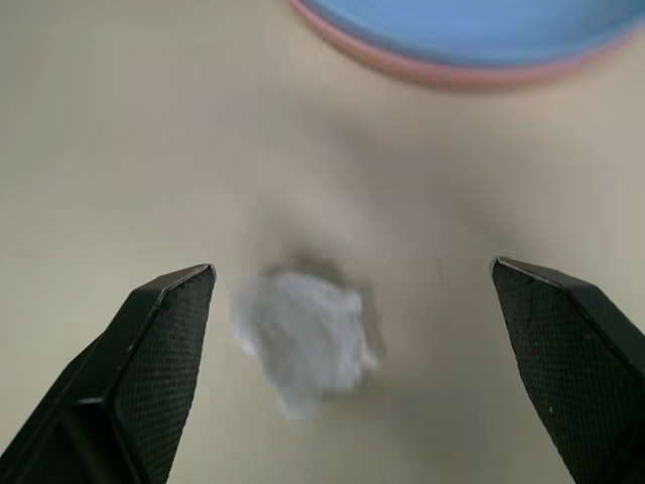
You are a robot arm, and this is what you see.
[request] Is the point at (181, 274) or is the small crumpled white scrap at (307, 338) the farther one from the camera?
[reply] small crumpled white scrap at (307, 338)
[request] Depth ordering question: the point at (258, 370) in front of the point at (570, 294) relative to the camera? Return a boolean.
[reply] False
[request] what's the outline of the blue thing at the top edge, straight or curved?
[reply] curved, looks rounded
[request] What depth does the camera see the point at (295, 435) at in centimeters? Number only.
[reply] 12.9
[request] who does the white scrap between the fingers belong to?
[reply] Can't tell who owns it from a photo.
[request] Now find how far the small crumpled white scrap at (307, 338) is from the point at (392, 280). Use centimeters. Number only.
[reply] 3.9
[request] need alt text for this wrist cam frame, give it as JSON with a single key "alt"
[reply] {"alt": "Blurry view between two black gripper fingers of a crumpled white scrap on a beige surface, with a blue and pink object at the top edge"}
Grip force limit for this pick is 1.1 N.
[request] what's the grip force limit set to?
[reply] 1.1 N
